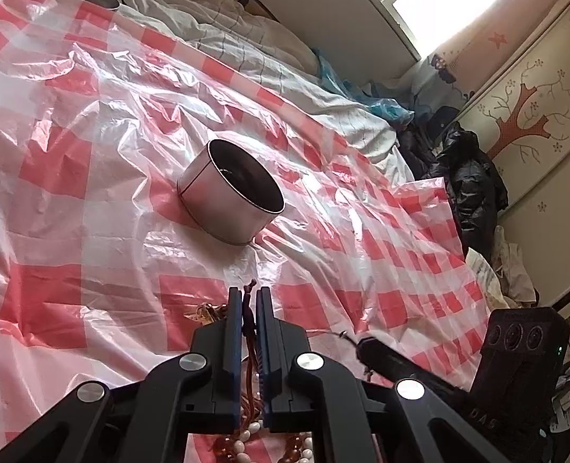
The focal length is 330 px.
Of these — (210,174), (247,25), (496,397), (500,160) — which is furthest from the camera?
(500,160)

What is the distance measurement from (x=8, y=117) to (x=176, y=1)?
0.649 meters

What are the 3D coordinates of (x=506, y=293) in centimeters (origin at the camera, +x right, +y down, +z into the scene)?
(93.6, 26.7, 113.1)

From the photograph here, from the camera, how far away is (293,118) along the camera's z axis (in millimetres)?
604

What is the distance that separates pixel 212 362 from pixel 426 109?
1.512 m

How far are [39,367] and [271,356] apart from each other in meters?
0.133

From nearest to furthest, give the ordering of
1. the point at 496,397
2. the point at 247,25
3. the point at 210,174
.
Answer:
the point at 496,397 → the point at 210,174 → the point at 247,25

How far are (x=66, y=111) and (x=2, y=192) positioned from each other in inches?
3.83

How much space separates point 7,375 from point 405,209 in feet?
3.114

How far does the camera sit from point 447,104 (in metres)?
1.308

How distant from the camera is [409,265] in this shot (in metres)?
0.623

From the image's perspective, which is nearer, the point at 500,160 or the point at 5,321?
the point at 5,321

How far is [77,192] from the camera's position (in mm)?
198

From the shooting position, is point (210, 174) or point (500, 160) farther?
point (500, 160)

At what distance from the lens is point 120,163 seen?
0.767ft

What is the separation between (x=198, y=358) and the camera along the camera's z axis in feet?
0.260

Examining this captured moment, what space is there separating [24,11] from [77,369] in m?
0.418

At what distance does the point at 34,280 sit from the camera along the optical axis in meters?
0.151

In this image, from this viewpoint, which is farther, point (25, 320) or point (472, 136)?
point (472, 136)

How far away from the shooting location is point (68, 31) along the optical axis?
0.287 m

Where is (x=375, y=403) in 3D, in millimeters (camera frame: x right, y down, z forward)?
(24, 44, 74)

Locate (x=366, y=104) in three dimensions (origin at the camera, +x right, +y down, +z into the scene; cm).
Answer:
(31.9, -47.3, 115.3)

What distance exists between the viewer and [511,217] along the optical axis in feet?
4.672
